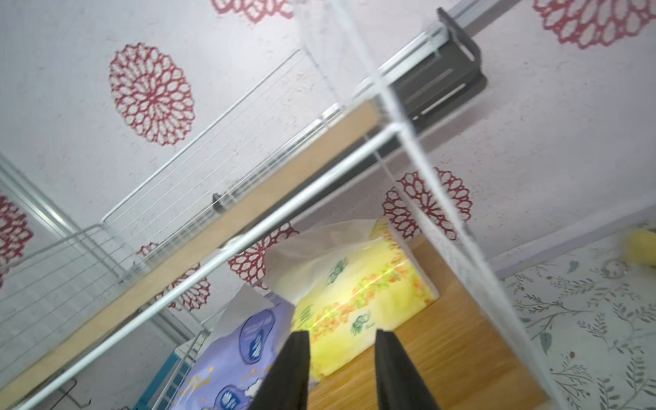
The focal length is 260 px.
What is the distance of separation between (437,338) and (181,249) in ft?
0.583

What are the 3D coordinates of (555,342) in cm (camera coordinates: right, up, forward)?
(32.2, -18.1, 35.5)

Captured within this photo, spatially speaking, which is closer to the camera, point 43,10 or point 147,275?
point 147,275

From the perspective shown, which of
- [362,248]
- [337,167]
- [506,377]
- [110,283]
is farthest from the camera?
[110,283]

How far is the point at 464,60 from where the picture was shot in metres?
0.338

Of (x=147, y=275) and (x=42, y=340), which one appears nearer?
(x=147, y=275)

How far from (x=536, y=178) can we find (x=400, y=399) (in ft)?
1.751

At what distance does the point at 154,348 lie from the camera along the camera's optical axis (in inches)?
28.75

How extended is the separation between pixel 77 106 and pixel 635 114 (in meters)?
1.001

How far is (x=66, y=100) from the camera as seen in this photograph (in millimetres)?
543

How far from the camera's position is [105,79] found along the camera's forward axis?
0.509m

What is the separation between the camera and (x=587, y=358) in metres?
0.321

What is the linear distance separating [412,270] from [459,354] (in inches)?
2.30

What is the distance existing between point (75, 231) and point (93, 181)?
157 mm

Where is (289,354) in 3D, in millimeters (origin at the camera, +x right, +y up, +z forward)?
(-11, -43, 82)

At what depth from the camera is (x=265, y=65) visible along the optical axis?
1.471ft

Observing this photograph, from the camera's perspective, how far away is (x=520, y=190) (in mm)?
464

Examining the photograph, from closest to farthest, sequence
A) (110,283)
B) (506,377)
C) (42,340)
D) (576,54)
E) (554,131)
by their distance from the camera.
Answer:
(506,377), (576,54), (554,131), (42,340), (110,283)

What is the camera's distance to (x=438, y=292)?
21.8cm

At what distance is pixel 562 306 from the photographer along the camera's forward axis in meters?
0.382

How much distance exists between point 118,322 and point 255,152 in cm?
43.2

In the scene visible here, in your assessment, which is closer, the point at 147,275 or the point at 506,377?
the point at 147,275

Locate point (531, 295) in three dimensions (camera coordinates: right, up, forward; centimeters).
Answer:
(34.4, -14.1, 42.5)
